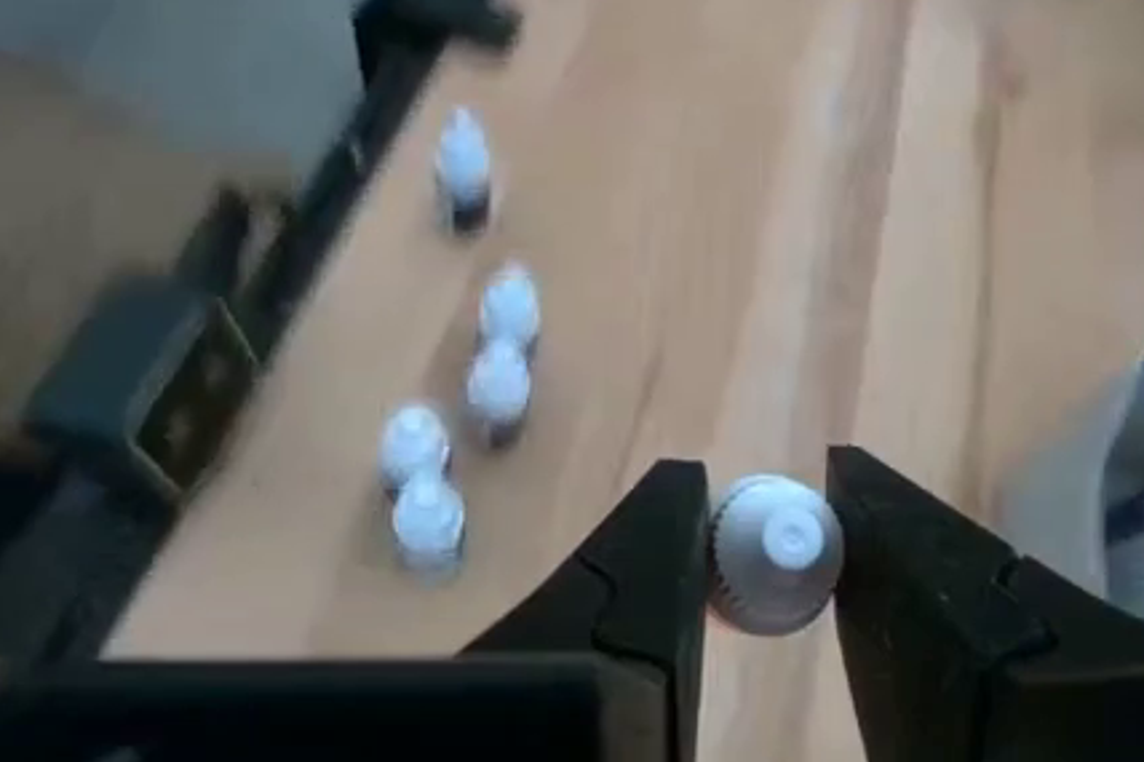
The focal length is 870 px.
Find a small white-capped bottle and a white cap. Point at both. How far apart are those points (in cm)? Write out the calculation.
Small white-capped bottle: at (501, 381), depth: about 24.0 cm
White cap: at (773, 552), depth: about 8.9 cm
Offset in the image plane: about 6.0 cm
Depth offset = 24.0 - 8.9 = 15.1 cm
Total distance = sqrt(offset in the image plane^2 + depth offset^2) = sqrt(6.0^2 + 15.1^2) = 16.2 cm
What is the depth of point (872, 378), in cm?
30.9
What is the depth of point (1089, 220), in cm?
37.4
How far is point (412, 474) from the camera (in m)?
0.23
